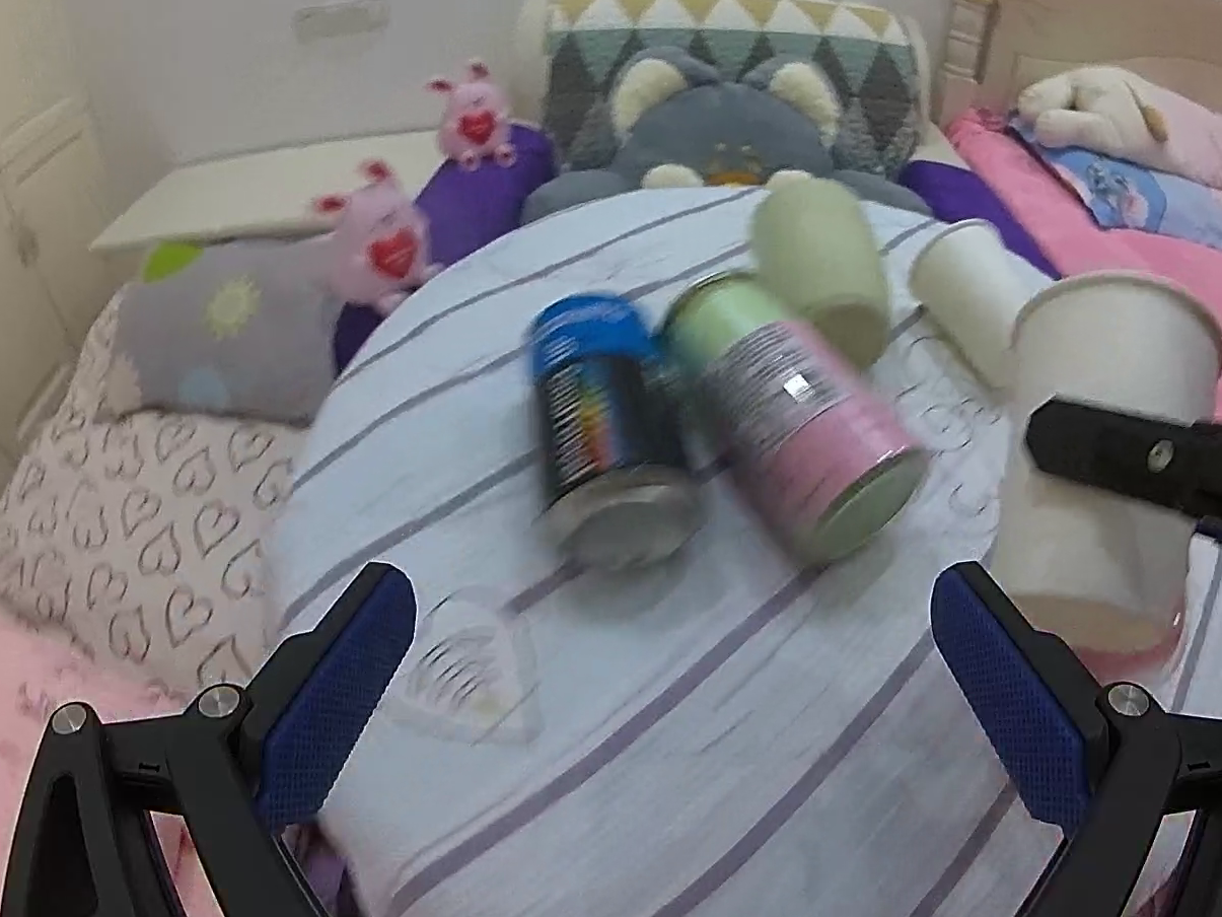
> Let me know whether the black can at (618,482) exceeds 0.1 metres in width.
no
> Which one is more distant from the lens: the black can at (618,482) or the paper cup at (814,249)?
the paper cup
